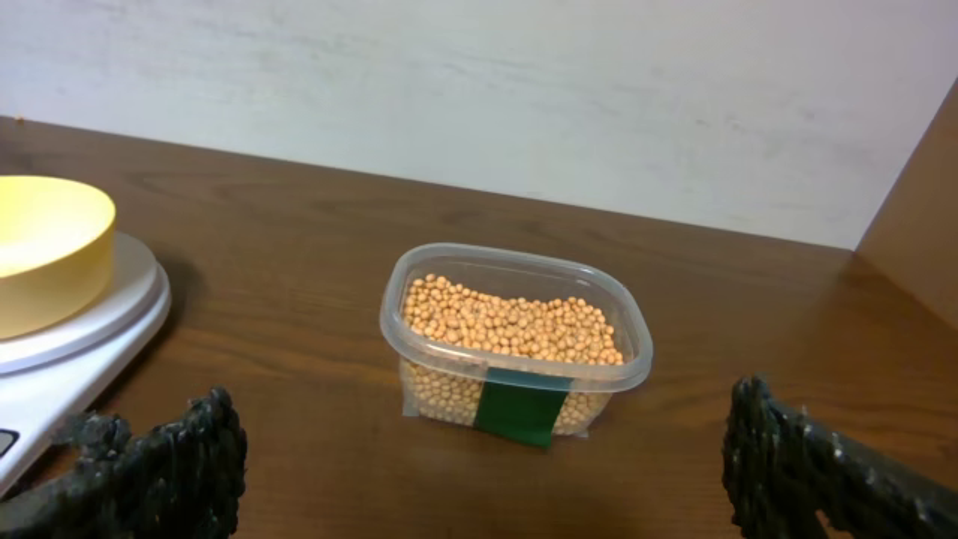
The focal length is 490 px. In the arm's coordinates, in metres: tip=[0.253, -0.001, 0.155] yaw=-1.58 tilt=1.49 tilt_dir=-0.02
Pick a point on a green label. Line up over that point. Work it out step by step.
Green label: pixel (517, 412)
Going straight down, the gripper lands: below the image
Offset right in the image ≈ 0.041 m
Offset up in the image ≈ 0.135 m
Image right, in the arm's axes = (cos(yaw), sin(yaw)) = (cos(-1.58), sin(-1.58)) = (-0.009, -1.000)
Image up, in the arm's axes = (-sin(yaw), cos(yaw)) = (1.000, -0.009)
Move = offset right * image right + offset up * image up = 0.041 * (-0.009, -1.000) + 0.135 * (1.000, -0.009) = (0.135, -0.042) m
Goal = tip + move = (0.253, -0.001) + (0.135, -0.042) = (0.388, -0.043) m
Length of the move = sqrt(0.135^2 + (-0.042)^2) = 0.141 m
Lined up before moving (within 0.02 m)? 0.141 >= 0.02, so no
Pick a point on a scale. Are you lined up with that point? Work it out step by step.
Scale: pixel (62, 361)
Going straight down, the gripper lands: below the image
Offset right in the image ≈ -0.212 m
Offset up in the image ≈ 0.137 m
Image right, in the arm's axes = (cos(yaw), sin(yaw)) = (cos(-1.58), sin(-1.58)) = (-0.009, -1.000)
Image up, in the arm's axes = (-sin(yaw), cos(yaw)) = (1.000, -0.009)
Move = offset right * image right + offset up * image up = -0.212 * (-0.009, -1.000) + 0.137 * (1.000, -0.009) = (0.139, 0.211) m
Goal = tip + move = (0.253, -0.001) + (0.139, 0.211) = (0.392, 0.210) m
Length of the move = sqrt(0.139^2 + 0.211^2) = 0.253 m
Lined up (within 0.02 m)? 0.253 >= 0.02, so no
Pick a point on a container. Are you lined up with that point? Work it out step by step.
Container: pixel (443, 367)
Going straight down, the gripper lands: below the image
Offset right in the image ≈ -0.004 m
Offset up in the image ≈ 0.126 m
Image right, in the arm's axes = (cos(yaw), sin(yaw)) = (cos(-1.58), sin(-1.58)) = (-0.009, -1.000)
Image up, in the arm's axes = (-sin(yaw), cos(yaw)) = (1.000, -0.009)
Move = offset right * image right + offset up * image up = -0.004 * (-0.009, -1.000) + 0.126 * (1.000, -0.009) = (0.126, 0.003) m
Goal = tip + move = (0.253, -0.001) + (0.126, 0.003) = (0.379, 0.002) m
Length of the move = sqrt(0.126^2 + 0.003^2) = 0.126 m
Lined up (within 0.02 m)? 0.126 >= 0.02, so no
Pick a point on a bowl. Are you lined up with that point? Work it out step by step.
Bowl: pixel (57, 211)
Going straight down, the gripper lands: below the image
Offset right in the image ≈ -0.259 m
Offset up in the image ≈ 0.215 m
Image right, in the arm's axes = (cos(yaw), sin(yaw)) = (cos(-1.58), sin(-1.58)) = (-0.009, -1.000)
Image up, in the arm's axes = (-sin(yaw), cos(yaw)) = (1.000, -0.009)
Move = offset right * image right + offset up * image up = -0.259 * (-0.009, -1.000) + 0.215 * (1.000, -0.009) = (0.217, 0.257) m
Goal = tip + move = (0.253, -0.001) + (0.217, 0.257) = (0.470, 0.256) m
Length of the move = sqrt(0.217^2 + 0.257^2) = 0.336 m
Lined up (within 0.02 m)? 0.336 >= 0.02, so no
